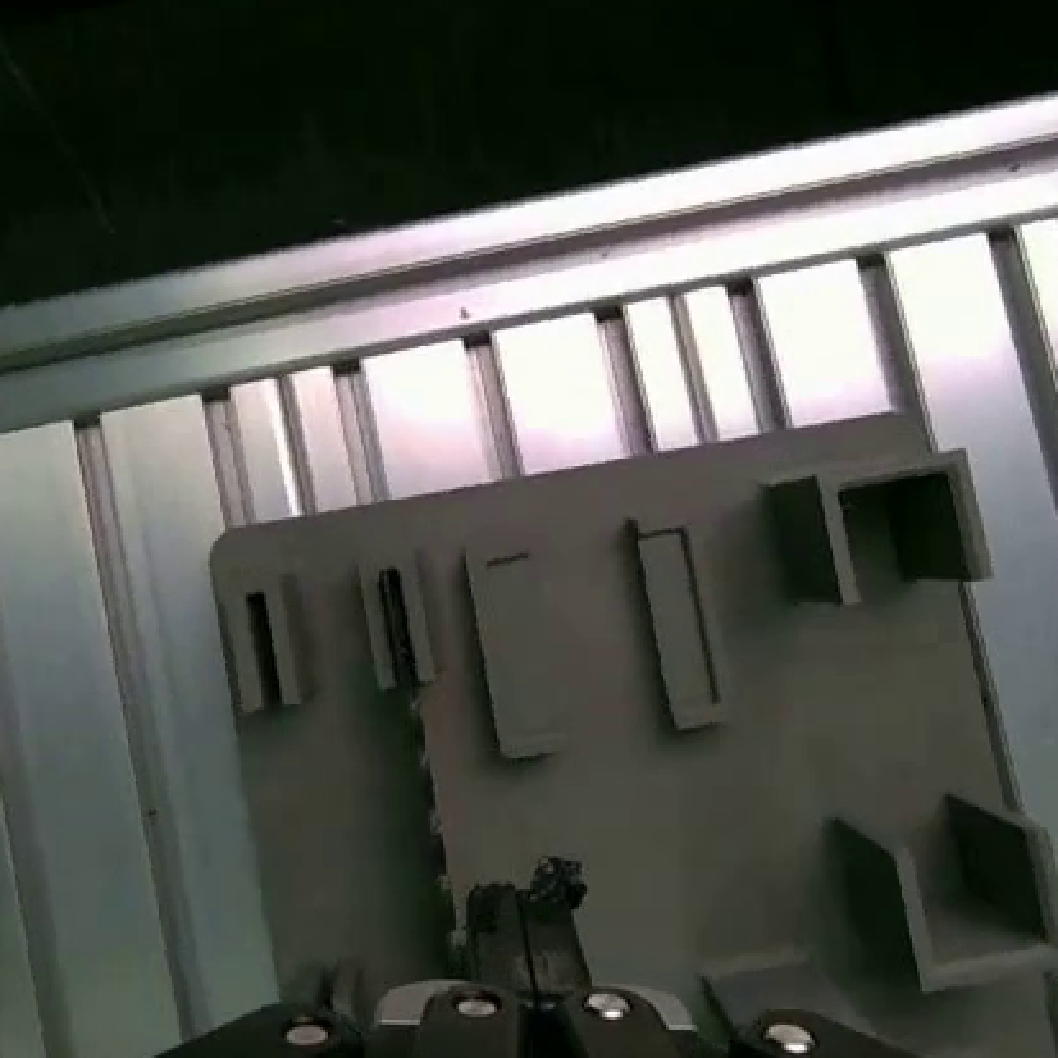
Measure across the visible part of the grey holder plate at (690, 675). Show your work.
Actual span ≈ 21.0 cm
Edge pixels: (265, 864), (995, 737)
Span in pixels = √((995 - 265)² + (864 - 737)²) = 741 px
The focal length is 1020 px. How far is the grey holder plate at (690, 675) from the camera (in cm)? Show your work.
Depth = focal length × actual span / span in pixels = 1020 × 21.0 / 741 = 28.9 cm
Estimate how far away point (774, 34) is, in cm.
110.2
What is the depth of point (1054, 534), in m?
0.294
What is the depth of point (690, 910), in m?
0.282
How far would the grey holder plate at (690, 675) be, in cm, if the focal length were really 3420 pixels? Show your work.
Depth = focal length × actual span / span in pixels = 3420 × 21.0 / 741 = 96.9 cm
